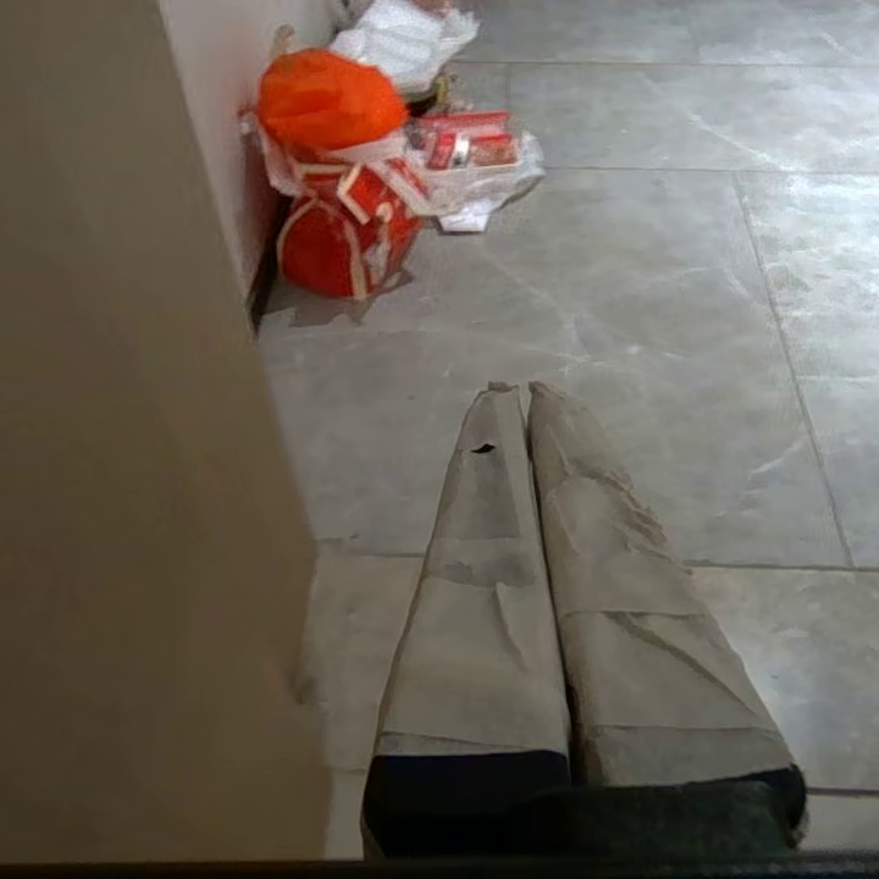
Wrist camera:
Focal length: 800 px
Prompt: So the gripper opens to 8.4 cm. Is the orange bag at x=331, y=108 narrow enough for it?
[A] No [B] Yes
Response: [A]

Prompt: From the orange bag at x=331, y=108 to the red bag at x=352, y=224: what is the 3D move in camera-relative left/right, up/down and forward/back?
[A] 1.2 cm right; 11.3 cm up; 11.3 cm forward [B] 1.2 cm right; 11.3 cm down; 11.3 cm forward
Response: [B]

